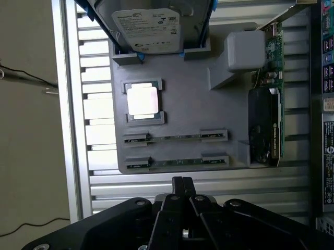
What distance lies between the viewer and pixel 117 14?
0.180m

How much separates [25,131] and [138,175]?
1.201 m

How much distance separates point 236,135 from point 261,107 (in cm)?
7.0

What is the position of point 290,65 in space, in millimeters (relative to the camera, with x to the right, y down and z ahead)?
(182, -91, 299)

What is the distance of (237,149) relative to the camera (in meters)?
0.301

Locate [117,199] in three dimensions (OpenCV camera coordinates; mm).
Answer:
(-78, 113, 322)

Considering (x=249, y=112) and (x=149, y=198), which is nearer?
(x=249, y=112)

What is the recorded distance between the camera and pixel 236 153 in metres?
0.302

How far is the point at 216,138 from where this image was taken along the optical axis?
28.2cm

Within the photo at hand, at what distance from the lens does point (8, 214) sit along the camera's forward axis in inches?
49.76

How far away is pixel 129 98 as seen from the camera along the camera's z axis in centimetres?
28.9

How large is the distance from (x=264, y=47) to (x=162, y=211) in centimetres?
14.2

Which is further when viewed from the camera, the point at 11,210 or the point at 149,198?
the point at 11,210

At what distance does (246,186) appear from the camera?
1.020ft

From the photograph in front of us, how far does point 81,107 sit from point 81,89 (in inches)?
1.07

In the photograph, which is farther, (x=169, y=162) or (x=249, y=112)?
(x=169, y=162)

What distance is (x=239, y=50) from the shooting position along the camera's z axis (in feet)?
0.519

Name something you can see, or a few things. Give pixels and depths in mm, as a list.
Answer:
- grey holder tray (209,109): 300 mm
- silver processor chip (142,101): 289 mm
- hard drive (146,23): 199 mm
